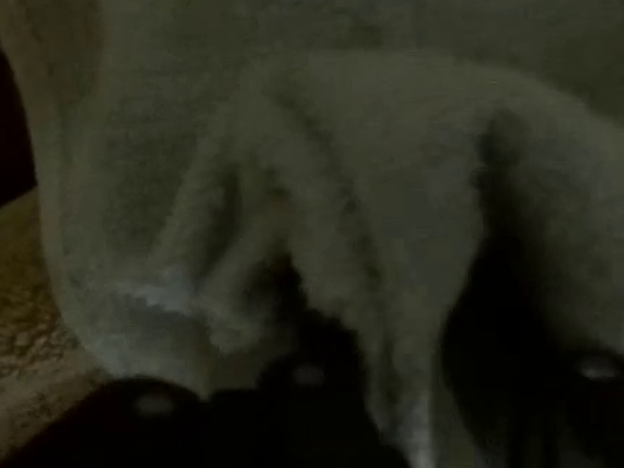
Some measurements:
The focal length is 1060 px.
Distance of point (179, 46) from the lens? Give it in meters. 0.160 meters
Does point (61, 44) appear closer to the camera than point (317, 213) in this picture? No
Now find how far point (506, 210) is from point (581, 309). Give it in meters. 0.016 meters
